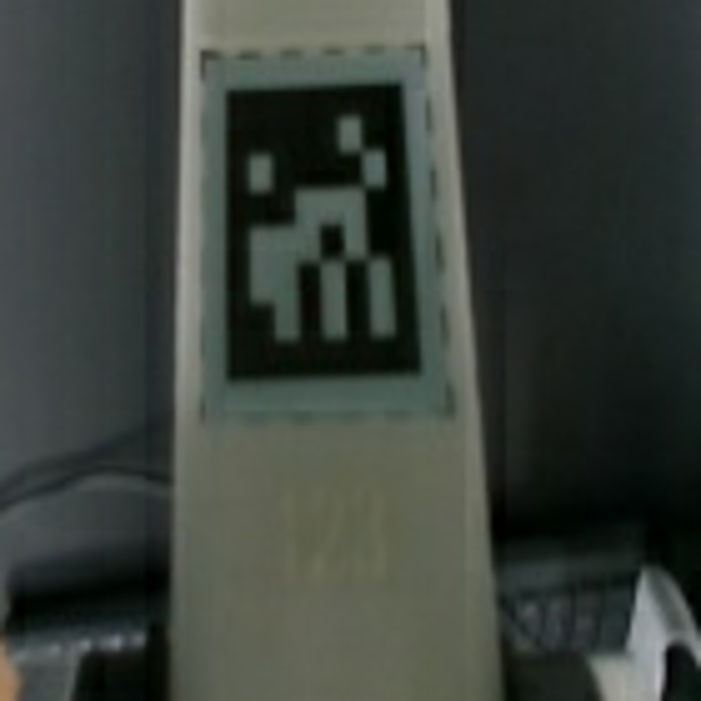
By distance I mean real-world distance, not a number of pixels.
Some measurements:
Straight-line distance, the spot at (543, 62) to the spot at (548, 127): 2.3 centimetres.
In camera coordinates, the spot at (613, 603) has a depth of 53.5 centimetres.
Along the camera's viewing axis, the spot at (72, 633) is 52.5 centimetres out.
The distance between the lens and the spot at (62, 588) is 52.4 centimetres.
In this image, the depth of the spot at (543, 62) is roughly 33.7 centimetres.
Along the camera's viewing axis, the spot at (167, 267) is 37.9 centimetres out.
Seen from the camera, the spot at (32, 62) lies at a depth of 31.2 centimetres.
